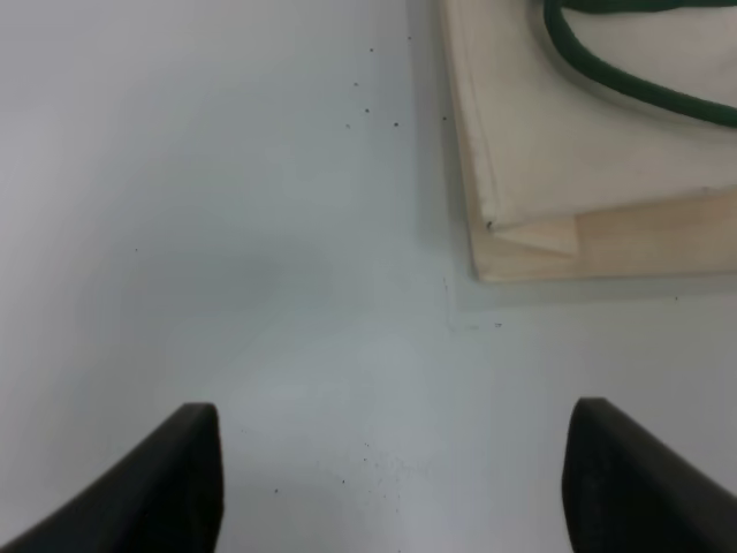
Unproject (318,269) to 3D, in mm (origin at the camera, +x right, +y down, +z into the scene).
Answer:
(-33, -7, 407)

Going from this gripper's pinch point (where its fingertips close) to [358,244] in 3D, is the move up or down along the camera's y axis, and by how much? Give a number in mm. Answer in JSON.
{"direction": "up", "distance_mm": 51}

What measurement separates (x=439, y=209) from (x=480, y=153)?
0.153 ft

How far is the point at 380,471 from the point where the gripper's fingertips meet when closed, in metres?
0.23

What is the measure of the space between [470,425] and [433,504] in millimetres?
44

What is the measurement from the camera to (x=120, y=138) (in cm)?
46.3

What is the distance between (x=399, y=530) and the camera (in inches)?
13.00

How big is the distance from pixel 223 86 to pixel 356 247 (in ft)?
0.54

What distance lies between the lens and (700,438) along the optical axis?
1.152ft

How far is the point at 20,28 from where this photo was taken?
0.52 metres

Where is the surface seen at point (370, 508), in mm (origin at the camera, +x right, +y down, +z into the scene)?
(-2, 109, 336)

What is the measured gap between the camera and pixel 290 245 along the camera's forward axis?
16.38 inches

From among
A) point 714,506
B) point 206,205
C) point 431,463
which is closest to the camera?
point 714,506

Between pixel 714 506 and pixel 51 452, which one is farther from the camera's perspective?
pixel 51 452

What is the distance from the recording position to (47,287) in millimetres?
404

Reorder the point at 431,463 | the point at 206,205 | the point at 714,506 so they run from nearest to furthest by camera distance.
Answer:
the point at 714,506
the point at 431,463
the point at 206,205

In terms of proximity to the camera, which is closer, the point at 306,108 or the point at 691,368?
the point at 691,368

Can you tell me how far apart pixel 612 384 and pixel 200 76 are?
337 mm

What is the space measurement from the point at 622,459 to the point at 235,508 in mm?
267

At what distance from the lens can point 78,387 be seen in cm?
37.1

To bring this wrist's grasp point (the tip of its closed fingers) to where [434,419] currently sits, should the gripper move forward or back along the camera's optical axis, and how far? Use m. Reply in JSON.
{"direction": "forward", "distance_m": 0.234}

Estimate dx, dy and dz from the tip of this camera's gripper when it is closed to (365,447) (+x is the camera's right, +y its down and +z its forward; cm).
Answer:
(-0.8, 5.4, 22.7)

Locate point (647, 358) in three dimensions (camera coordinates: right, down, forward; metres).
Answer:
(0.145, 0.042, 0.374)

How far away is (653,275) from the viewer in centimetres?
40.1

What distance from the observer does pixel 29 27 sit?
0.52 meters

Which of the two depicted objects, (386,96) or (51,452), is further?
(386,96)

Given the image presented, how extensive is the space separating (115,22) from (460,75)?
10.43 inches
